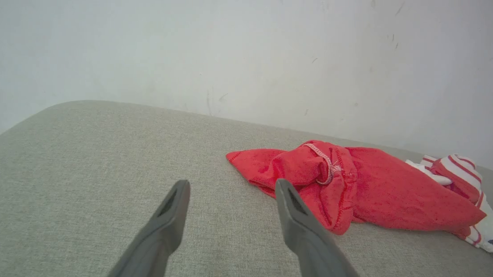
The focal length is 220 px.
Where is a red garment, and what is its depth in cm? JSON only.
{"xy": [413, 201], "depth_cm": 22.6}
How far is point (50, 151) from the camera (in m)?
0.258
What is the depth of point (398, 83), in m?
0.550
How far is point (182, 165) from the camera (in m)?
0.267
